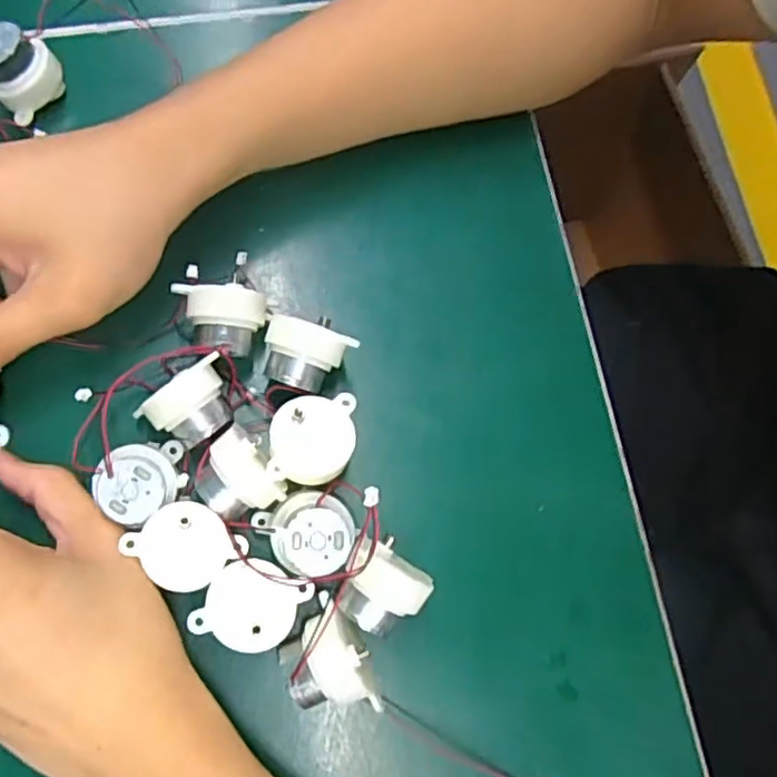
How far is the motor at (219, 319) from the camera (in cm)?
28.6
